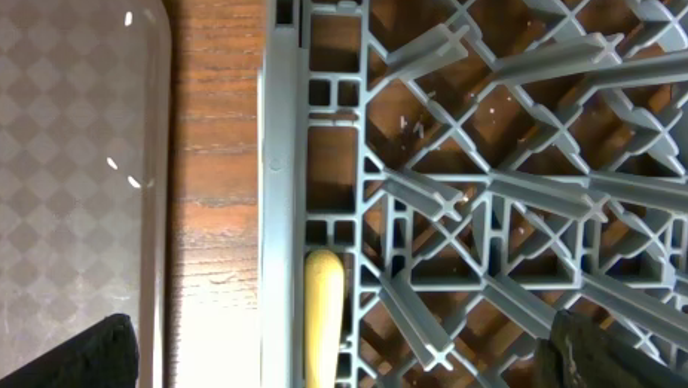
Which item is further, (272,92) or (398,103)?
(398,103)

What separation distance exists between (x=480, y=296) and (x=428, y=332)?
0.242 feet

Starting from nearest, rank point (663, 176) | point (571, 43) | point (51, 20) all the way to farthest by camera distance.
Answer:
point (571, 43) < point (51, 20) < point (663, 176)

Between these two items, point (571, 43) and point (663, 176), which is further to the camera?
point (663, 176)

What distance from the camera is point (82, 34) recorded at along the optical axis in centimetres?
22.2

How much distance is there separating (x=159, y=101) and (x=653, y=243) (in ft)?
0.84

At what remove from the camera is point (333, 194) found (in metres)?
0.24

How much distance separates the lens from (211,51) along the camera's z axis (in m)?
0.23

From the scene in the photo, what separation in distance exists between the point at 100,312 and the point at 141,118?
100 mm

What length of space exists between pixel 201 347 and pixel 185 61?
14.5 cm

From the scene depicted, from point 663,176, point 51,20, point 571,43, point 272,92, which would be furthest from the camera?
point 663,176

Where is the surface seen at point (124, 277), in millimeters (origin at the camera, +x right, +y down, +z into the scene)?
(-110, 41, 239)

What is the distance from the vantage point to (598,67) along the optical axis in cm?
16.6

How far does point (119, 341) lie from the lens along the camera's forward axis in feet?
0.27

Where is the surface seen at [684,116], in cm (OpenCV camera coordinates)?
(17.2, -3.9, 24.5)

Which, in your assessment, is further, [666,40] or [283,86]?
[666,40]

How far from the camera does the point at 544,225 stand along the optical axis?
9.46 inches

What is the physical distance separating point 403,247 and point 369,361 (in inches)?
2.65

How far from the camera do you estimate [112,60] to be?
0.737ft

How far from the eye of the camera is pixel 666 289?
0.849 ft

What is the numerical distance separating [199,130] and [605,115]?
0.683 feet

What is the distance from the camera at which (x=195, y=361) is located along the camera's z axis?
0.823 ft

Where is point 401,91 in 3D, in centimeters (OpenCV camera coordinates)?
(2.9, -5.2, 24.2)
